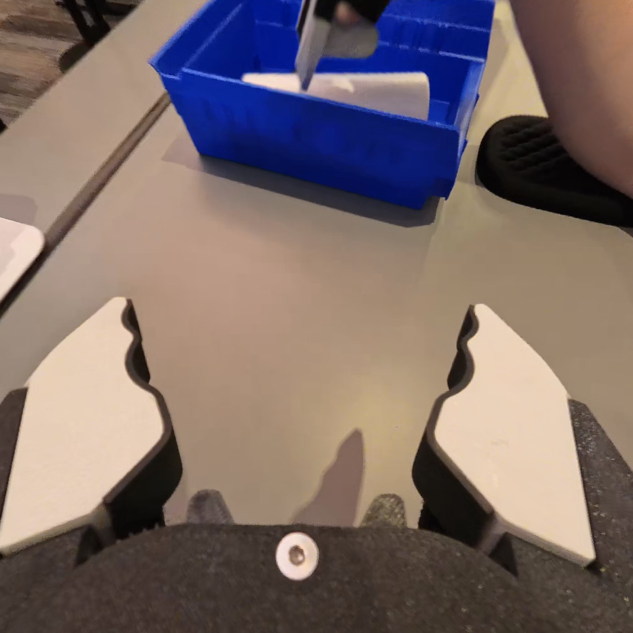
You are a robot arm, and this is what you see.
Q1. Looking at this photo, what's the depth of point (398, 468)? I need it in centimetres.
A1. 25.7cm

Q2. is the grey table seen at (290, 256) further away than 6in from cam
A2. Yes

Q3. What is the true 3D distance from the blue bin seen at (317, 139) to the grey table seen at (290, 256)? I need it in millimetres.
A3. 111mm

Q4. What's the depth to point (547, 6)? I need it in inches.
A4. 10.4in

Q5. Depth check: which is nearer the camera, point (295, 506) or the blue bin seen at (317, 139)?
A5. Point (295, 506)

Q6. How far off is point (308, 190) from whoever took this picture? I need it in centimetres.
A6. 37.8cm

